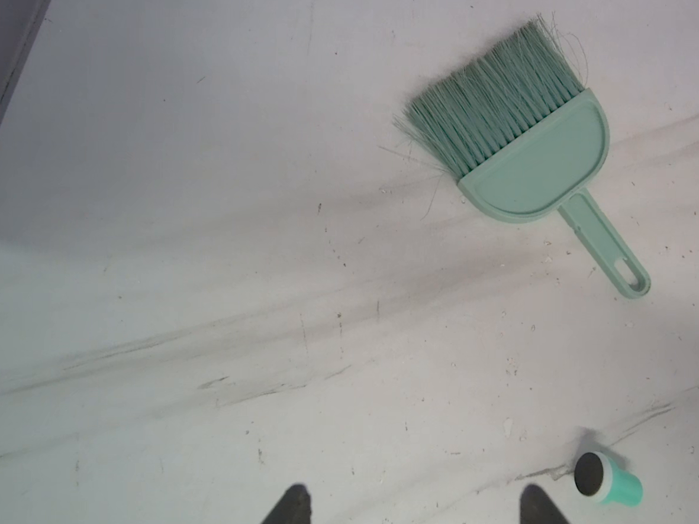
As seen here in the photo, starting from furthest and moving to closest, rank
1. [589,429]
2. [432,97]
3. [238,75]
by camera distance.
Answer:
[238,75], [432,97], [589,429]

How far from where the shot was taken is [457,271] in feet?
0.840

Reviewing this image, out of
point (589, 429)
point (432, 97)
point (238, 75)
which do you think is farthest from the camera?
point (238, 75)

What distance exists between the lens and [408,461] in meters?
0.233

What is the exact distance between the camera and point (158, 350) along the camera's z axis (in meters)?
0.259

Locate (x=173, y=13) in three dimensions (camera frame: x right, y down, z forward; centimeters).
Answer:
(-11.6, -15.9, 30.9)

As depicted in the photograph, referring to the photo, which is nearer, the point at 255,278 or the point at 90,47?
the point at 255,278

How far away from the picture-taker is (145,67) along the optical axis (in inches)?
11.86

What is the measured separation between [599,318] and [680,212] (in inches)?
3.97

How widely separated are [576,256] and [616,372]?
7.7 centimetres

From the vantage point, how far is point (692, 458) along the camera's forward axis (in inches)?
8.59

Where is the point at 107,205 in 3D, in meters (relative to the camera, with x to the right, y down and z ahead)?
(-0.145, -0.032, 0.281)

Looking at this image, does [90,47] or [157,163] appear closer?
[157,163]

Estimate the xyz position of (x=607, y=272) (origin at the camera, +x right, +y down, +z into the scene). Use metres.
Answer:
(0.177, 0.006, 0.247)

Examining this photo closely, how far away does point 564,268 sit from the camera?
0.824ft

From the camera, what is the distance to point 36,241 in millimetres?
279

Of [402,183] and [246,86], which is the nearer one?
[402,183]

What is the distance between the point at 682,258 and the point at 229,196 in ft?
1.028

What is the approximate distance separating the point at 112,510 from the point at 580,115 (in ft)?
1.227

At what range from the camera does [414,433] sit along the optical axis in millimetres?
236

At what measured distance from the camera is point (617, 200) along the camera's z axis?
0.849 feet

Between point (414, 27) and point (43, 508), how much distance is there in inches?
14.21

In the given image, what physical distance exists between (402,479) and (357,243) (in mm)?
139
